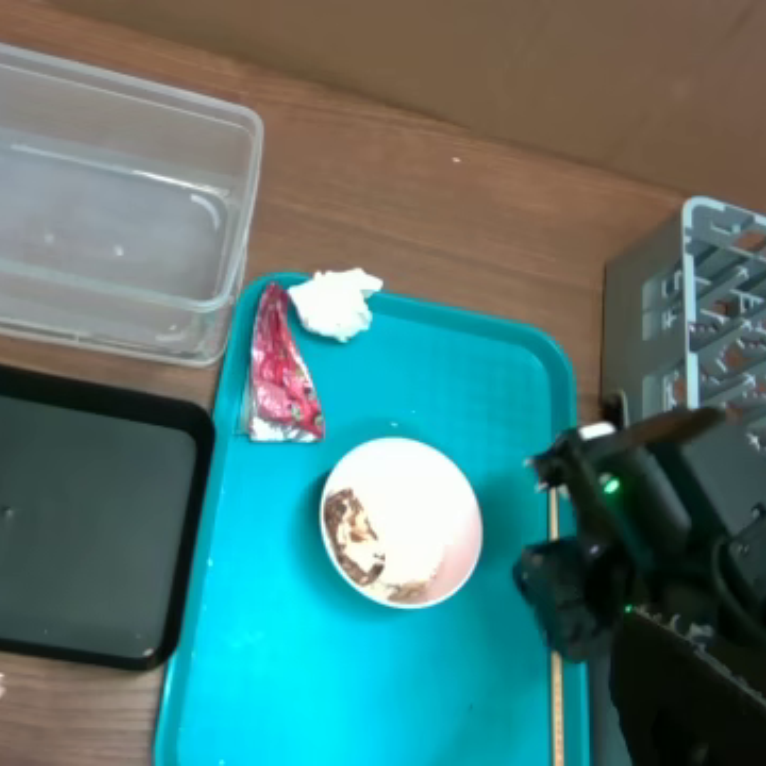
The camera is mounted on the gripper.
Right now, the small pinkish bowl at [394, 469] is 43.5 centimeters from the gripper tips.
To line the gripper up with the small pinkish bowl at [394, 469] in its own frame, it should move 8.2 centimeters right and 21.4 centimeters down.
